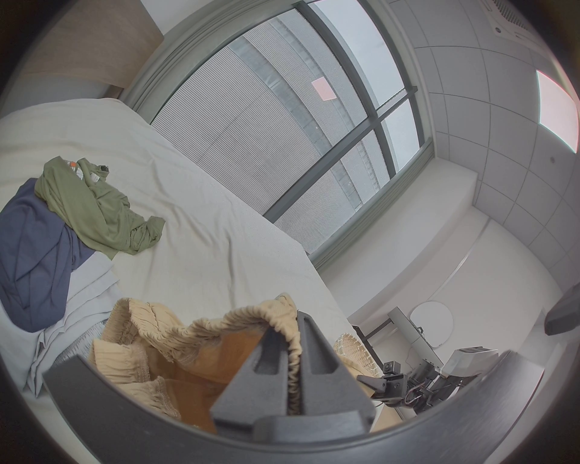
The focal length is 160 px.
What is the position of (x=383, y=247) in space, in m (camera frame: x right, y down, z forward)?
(1.219, 0.196, 1.853)

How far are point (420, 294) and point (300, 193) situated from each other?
2277 mm

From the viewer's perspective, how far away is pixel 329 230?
2058 millimetres

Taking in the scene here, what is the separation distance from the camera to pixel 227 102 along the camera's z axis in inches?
38.85

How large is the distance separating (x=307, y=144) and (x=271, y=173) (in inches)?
18.45

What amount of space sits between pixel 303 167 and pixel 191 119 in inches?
44.61

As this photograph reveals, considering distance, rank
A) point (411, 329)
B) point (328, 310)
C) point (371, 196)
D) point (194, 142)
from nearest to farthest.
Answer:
point (328, 310), point (194, 142), point (411, 329), point (371, 196)

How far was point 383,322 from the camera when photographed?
1951 mm

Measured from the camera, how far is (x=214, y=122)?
3.417ft

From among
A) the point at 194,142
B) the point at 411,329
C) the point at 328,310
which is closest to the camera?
the point at 328,310

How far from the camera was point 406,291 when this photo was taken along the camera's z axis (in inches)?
77.40

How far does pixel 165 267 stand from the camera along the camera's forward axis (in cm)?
28.1

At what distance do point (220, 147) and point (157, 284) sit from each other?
1.29m

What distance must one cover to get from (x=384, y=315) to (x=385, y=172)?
2109 millimetres

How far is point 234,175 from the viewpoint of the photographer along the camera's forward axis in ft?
4.45

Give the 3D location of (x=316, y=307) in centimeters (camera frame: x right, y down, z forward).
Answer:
(13.6, 38.4, 75.4)

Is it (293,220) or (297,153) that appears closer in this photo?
(297,153)

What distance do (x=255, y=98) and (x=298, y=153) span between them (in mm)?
650

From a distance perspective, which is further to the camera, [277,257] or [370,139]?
[370,139]

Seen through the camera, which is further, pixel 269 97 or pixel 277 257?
pixel 269 97

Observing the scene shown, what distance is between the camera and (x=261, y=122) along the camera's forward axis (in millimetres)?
1178

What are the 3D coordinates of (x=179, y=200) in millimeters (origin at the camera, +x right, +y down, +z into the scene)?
(-397, -115, 488)

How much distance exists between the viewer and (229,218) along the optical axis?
741mm
